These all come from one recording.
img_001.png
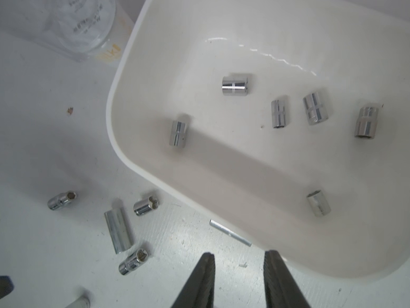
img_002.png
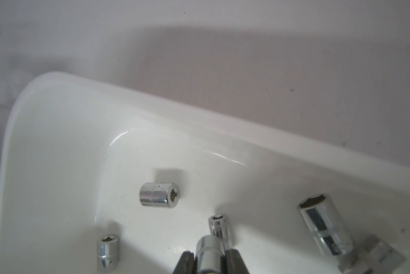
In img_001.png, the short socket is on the right.
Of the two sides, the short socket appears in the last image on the left.
